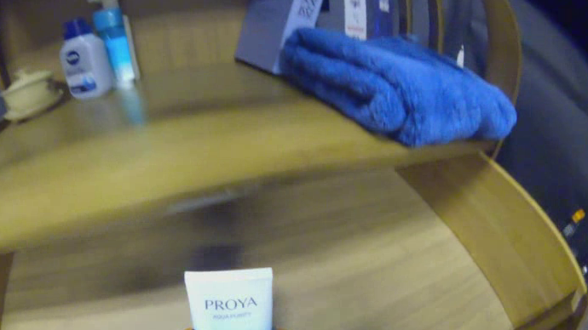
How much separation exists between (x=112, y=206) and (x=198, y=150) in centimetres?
6.1

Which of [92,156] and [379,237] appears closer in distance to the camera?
[92,156]

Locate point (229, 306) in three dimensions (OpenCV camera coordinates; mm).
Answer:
(-28, 73, 109)

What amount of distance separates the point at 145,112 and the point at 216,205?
12.6 centimetres

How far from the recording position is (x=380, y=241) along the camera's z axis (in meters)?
0.250

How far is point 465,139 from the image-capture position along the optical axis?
0.205m

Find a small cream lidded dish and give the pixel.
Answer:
[31,91]

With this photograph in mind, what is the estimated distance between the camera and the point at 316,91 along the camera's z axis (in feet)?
0.760

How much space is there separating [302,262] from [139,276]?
141mm

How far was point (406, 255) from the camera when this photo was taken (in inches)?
9.41

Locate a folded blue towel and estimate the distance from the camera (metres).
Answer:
[400, 88], 0.155 metres

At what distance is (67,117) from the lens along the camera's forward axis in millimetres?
220

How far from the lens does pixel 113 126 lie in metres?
0.187

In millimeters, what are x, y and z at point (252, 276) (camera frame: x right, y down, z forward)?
(-18, 59, 117)

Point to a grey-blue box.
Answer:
[290,2]

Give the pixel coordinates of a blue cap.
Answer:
(77, 29)

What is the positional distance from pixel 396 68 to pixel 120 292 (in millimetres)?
279

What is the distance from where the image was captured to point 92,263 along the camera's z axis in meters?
0.190

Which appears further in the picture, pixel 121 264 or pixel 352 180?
pixel 352 180

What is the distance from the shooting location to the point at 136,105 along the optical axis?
230mm

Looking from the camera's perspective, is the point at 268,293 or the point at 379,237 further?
the point at 379,237
